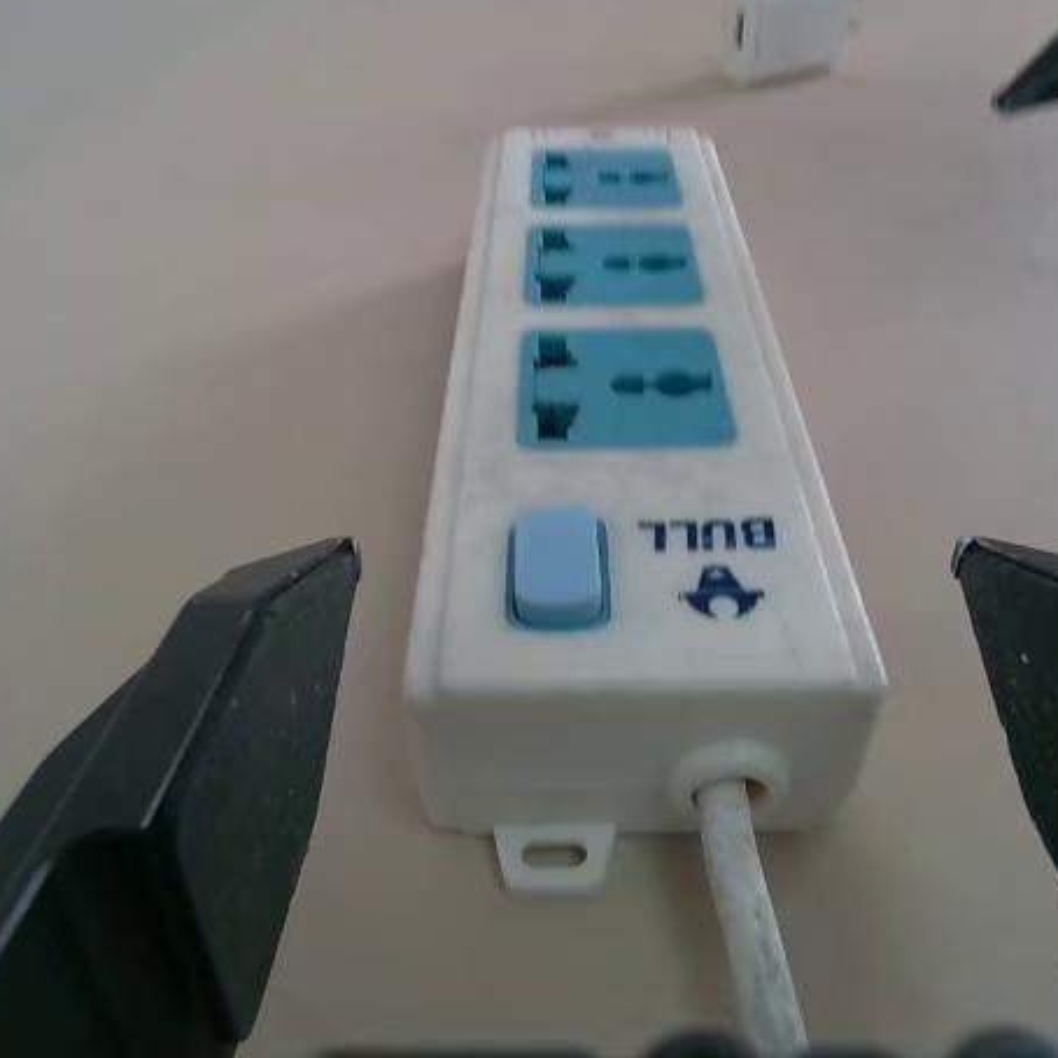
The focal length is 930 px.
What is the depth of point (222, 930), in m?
0.065
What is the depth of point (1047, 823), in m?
0.084
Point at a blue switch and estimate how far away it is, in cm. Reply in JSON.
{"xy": [555, 551], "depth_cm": 11.7}
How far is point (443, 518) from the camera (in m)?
0.125
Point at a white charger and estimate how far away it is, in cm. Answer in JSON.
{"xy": [788, 22], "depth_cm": 34.6}
